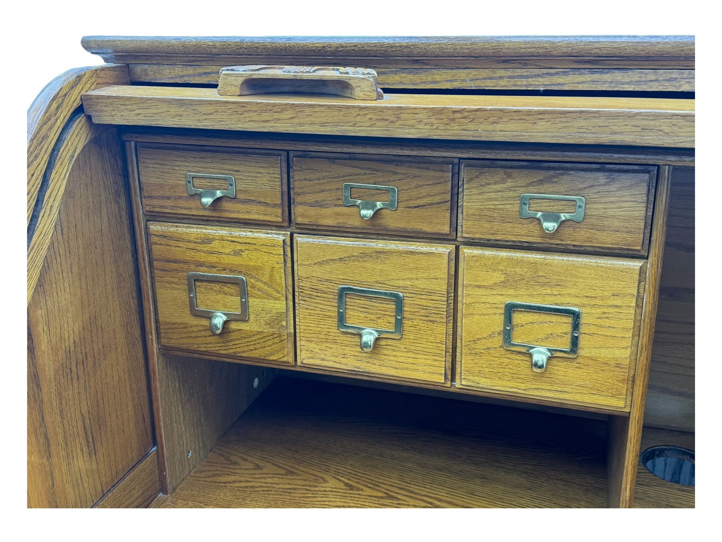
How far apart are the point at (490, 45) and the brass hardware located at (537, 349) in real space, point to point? Approx. 0.294 metres
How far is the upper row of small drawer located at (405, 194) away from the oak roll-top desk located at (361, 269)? Approx. 0.087 metres
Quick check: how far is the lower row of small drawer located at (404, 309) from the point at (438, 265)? Approx. 0.059 metres
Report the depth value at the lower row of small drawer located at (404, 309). Approx. 1.035 metres
